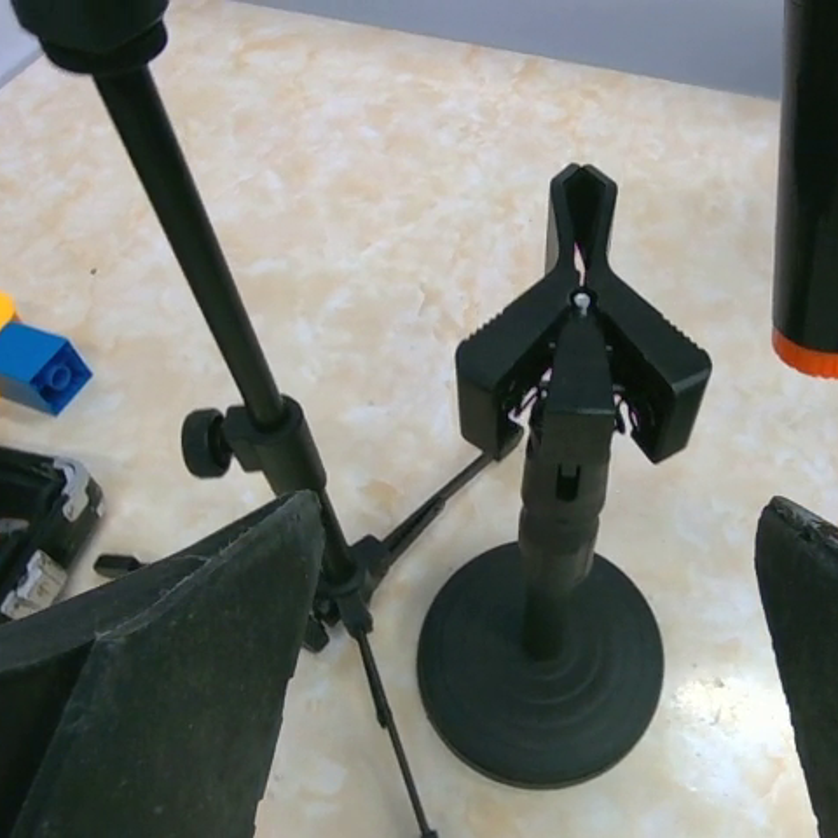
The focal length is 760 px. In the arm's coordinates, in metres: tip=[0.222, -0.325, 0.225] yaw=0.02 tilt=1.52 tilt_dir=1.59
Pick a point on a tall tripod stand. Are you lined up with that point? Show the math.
Tall tripod stand: pixel (198, 262)
Spot straight below the gripper: (537, 759)
Offset right in the image ≈ -0.076 m
Offset up in the image ≈ 0.058 m
Image right, in the arm's axes = (cos(yaw), sin(yaw)) = (cos(0.02), sin(0.02)) = (1.000, 0.020)
Image up, in the arm's axes = (-sin(yaw), cos(yaw)) = (-0.020, 1.000)
Move = offset right · image right + offset up · image up = -0.076 · (1.000, 0.020) + 0.058 · (-0.020, 1.000) = (-0.077, 0.056) m
New position = tip + move = (0.222, -0.325) + (-0.077, 0.056) = (0.145, -0.269) m
Distance to move = √((-0.077)² + 0.056²) = 0.095 m
Lined up (within 0.02 m)? 0.095 ≥ 0.02, so no
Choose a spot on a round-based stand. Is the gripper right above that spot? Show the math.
Round-based stand: pixel (535, 671)
Spot straight below the gripper: (537, 759)
Offset right in the image ≈ 0.000 m
Offset up in the image ≈ 0.035 m
Image right, in the arm's axes = (cos(yaw), sin(yaw)) = (cos(0.02), sin(0.02)) = (1.000, 0.020)
Image up, in the arm's axes = (-sin(yaw), cos(yaw)) = (-0.020, 1.000)
Move = offset right · image right + offset up · image up = 0.000 · (1.000, 0.020) + 0.035 · (-0.020, 1.000) = (-0.001, 0.035) m
New position = tip + move = (0.222, -0.325) + (-0.001, 0.035) = (0.221, -0.290) m
Distance to move = √((-0.001)² + 0.035²) = 0.035 m
Lined up (within 0.02 m)? 0.035 ≥ 0.02, so no
